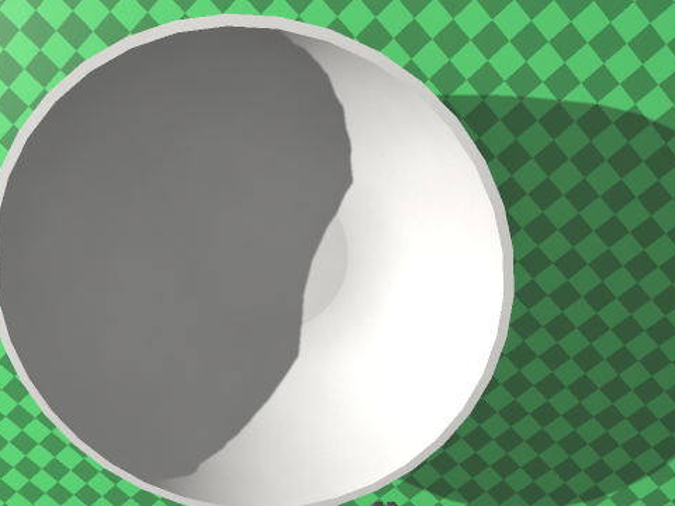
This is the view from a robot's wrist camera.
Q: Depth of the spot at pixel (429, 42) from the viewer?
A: About 19.3 cm.
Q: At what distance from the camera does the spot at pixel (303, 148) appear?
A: About 19.8 cm.
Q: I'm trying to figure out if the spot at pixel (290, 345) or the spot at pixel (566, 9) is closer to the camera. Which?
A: The spot at pixel (566, 9).
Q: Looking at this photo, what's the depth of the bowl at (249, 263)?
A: About 21.1 cm.
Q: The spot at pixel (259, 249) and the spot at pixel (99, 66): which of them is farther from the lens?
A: The spot at pixel (259, 249).
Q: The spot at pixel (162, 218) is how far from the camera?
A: About 20.5 cm.
